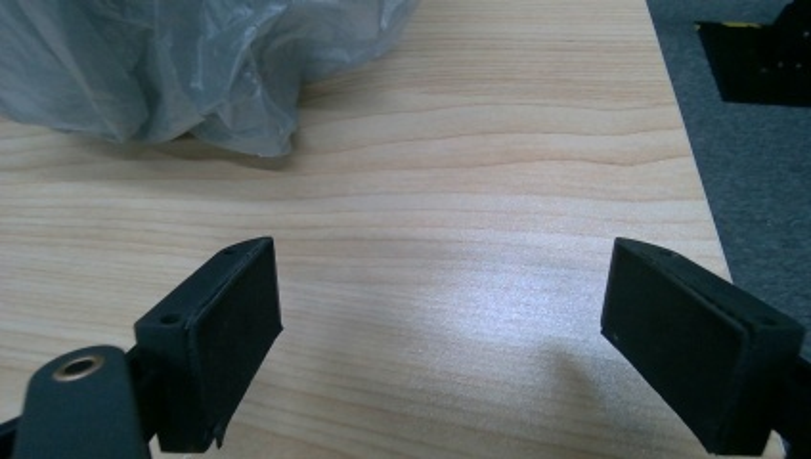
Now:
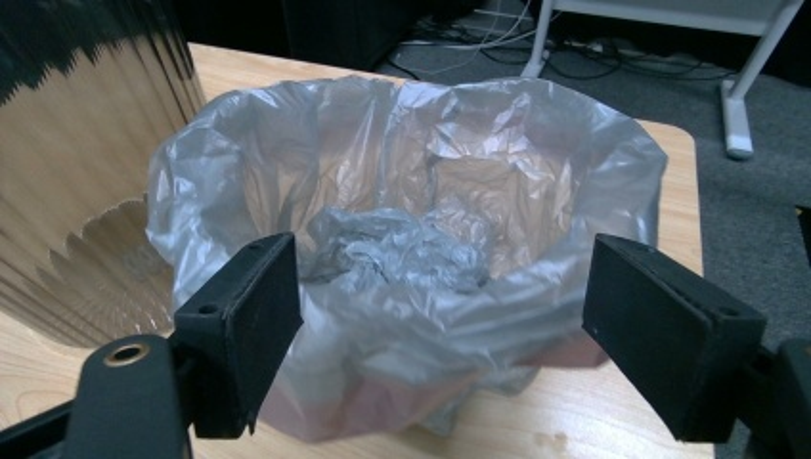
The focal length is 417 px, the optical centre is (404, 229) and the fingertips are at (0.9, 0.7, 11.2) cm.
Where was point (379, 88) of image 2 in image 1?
out of view
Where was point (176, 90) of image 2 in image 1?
out of view
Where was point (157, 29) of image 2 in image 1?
out of view
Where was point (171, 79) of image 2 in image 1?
out of view
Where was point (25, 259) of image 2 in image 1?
out of view
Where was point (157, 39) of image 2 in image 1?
out of view
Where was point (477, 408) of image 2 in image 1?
[336, 132]
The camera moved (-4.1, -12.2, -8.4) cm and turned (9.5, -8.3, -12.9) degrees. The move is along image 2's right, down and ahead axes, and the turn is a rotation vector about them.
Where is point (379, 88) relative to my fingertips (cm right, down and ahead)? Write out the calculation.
Match in image 1: out of view, so can't triangulate
Depth by eye ≈ 29.9 cm
Right of the camera = (x - centre x) * depth / focal length = (379 - 404) * 29.9 / 417 = -1.8 cm
Down from the camera = (y - centre y) * depth / focal length = (88 - 229) * 29.9 / 417 = -10.1 cm
From the fingertips = (right, down, depth) - fingertips = (-1.8, -10.1, 29.9) - (0.9, 0.7, 11.2) = (-2.7, -10.8, 18.7) cm
Between the fingers? no
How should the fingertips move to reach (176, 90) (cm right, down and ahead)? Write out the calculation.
Match in image 1: out of view, so can't triangulate
Depth by eye ≈ 25.7 cm
Right of the camera ≈ -14.2 cm
Down from the camera ≈ -8.6 cm
From the fingertips = (right, down, depth) - fingertips = (-14.2, -8.6, 25.7) - (0.9, 0.7, 11.2) = (-15.1, -9.3, 14.5) cm
Between the fingers? no
